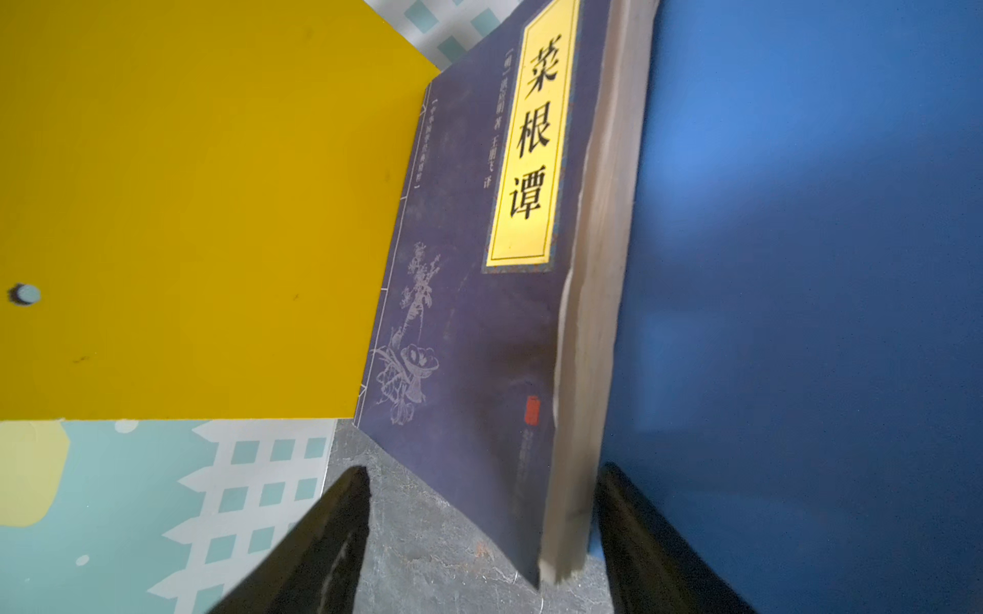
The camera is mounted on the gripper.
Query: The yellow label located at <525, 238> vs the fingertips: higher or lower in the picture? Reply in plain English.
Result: In the picture, the yellow label located at <525, 238> appears higher than the fingertips.
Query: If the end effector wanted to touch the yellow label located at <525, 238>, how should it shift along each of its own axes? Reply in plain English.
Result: My fingers reach the yellow label located at <525, 238> once I move 0.013 meters right, 0.052 meters up and 0.053 meters forward.
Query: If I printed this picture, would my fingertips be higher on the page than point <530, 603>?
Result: Yes.
